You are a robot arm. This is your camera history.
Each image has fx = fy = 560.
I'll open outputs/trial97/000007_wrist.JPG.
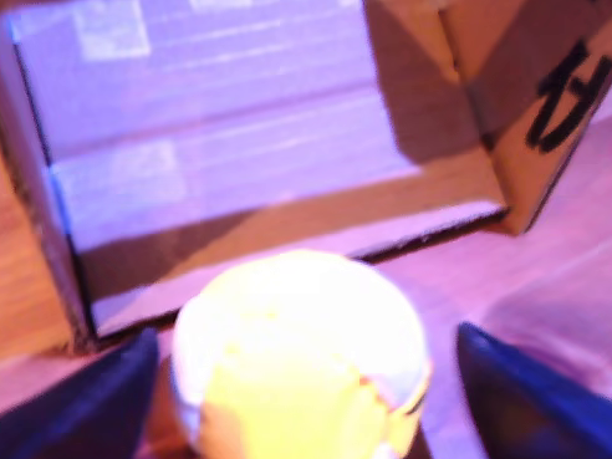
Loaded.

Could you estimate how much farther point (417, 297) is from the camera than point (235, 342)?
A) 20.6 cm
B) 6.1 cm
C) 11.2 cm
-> B
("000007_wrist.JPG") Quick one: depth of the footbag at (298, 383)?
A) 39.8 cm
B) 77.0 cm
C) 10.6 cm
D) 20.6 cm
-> C
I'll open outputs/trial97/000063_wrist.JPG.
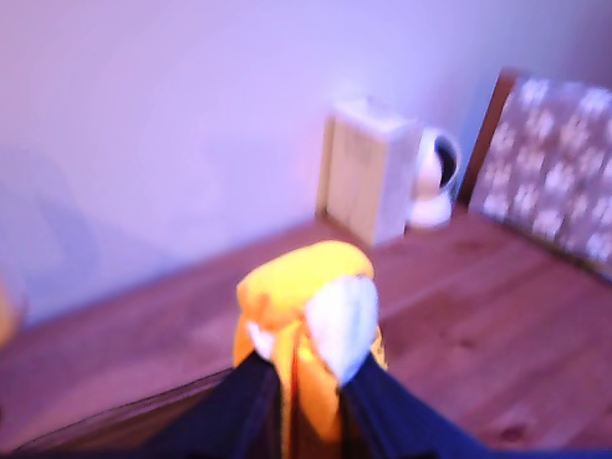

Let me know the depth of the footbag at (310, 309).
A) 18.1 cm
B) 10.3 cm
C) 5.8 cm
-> B
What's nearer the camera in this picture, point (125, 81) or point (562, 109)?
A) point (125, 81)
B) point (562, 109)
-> A
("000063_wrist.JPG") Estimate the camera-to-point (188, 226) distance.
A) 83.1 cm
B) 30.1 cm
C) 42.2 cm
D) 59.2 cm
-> D
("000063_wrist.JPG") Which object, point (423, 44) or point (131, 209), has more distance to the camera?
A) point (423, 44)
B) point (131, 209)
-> A
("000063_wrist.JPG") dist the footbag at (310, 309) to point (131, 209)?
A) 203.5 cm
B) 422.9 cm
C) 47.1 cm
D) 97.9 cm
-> C
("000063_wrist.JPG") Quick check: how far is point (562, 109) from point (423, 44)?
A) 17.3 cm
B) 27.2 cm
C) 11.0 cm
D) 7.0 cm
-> A
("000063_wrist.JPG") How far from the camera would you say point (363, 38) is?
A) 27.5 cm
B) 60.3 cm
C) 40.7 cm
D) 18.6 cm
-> B
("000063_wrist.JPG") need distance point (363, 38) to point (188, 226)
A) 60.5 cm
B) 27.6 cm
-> B
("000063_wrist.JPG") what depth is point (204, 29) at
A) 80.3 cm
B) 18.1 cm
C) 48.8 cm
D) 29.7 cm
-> C
